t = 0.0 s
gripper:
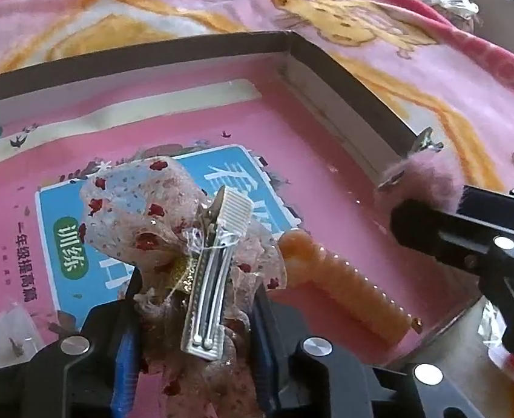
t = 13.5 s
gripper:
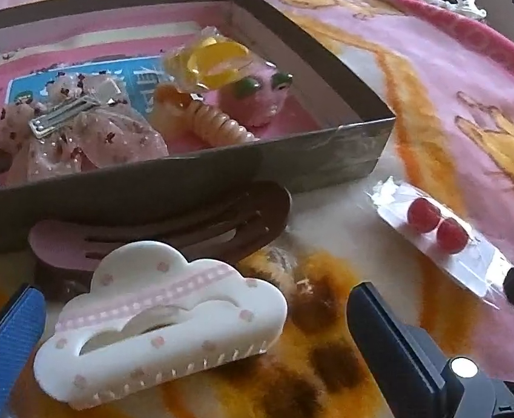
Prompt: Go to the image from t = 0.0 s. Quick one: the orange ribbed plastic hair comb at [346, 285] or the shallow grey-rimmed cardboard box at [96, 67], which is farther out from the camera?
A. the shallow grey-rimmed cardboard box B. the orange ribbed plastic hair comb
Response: A.

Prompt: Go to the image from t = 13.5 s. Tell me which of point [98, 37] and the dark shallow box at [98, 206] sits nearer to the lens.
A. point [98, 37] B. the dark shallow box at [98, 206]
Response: B.

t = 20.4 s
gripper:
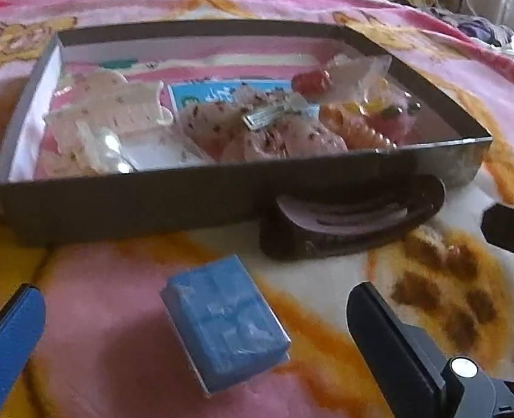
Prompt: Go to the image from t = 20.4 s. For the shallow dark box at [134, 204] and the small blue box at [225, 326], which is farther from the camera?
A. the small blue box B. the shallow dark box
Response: B.

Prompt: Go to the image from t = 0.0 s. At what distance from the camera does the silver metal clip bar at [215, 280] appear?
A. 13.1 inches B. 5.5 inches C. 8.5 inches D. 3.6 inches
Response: D.

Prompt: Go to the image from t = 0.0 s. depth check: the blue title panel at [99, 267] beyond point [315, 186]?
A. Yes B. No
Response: B.

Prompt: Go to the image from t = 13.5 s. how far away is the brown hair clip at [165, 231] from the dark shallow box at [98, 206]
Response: 1.2 inches

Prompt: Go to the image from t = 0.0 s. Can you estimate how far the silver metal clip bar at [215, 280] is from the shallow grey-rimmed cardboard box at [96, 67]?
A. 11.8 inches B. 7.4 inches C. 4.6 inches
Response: B.

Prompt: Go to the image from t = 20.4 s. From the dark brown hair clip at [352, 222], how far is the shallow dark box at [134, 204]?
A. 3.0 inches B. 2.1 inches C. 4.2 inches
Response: C.

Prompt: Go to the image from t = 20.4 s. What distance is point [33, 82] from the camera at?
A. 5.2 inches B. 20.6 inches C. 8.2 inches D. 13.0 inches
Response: C.

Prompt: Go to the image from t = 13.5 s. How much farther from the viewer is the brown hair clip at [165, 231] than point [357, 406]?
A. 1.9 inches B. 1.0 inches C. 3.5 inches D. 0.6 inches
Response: B.

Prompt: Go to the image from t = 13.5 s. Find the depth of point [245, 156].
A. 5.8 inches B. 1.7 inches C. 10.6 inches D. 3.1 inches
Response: A.

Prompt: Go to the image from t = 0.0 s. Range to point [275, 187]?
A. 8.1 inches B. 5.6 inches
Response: A.

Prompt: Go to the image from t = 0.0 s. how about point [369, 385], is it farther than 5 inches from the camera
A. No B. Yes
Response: A.

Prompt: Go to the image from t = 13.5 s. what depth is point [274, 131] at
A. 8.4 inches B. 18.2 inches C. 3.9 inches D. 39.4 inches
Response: A.

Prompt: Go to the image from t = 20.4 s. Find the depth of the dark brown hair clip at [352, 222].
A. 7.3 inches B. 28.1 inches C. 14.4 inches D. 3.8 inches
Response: A.

